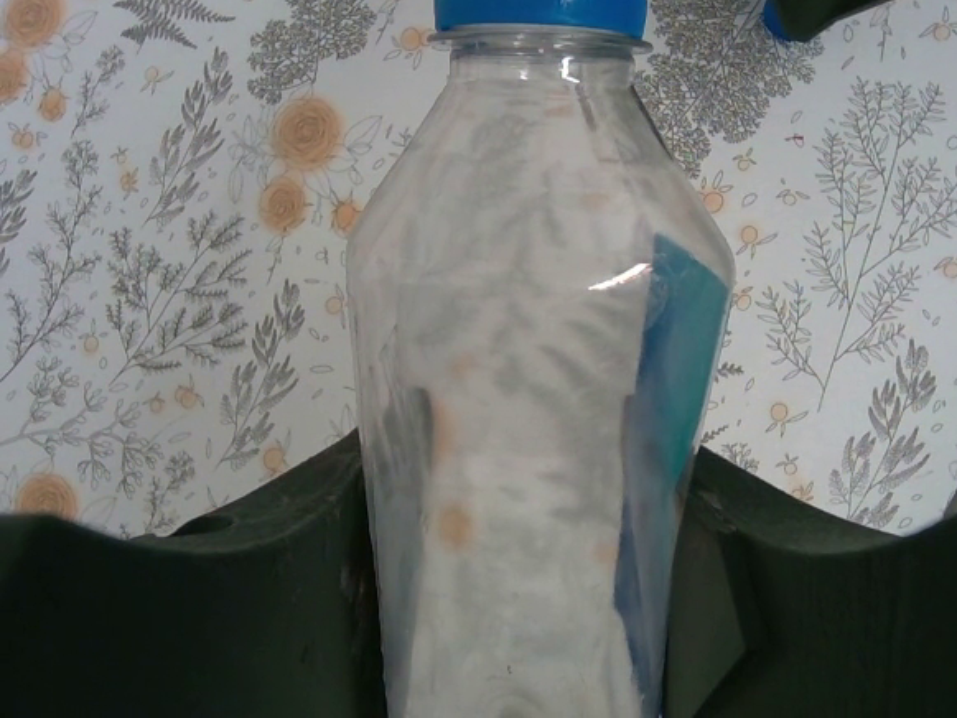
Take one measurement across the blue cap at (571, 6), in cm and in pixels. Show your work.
Physical size ≈ 2.8 cm
Endpoints: (435, 2), (646, 9)
Size in pixels = √((646 − 435)² + (9 − 2)²) = 211 px
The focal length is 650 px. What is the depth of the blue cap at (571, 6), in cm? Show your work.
Distance = focal length × physical size ÷ size in pixels = 650 × 2.8 ÷ 211 = 8.6 cm
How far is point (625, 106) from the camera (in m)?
0.088
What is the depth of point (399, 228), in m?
0.082
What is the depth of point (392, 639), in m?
0.095
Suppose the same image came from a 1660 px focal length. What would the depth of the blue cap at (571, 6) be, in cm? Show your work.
Distance = focal length × physical size ÷ size in pixels = 1660 × 2.8 ÷ 211 = 22.0 cm
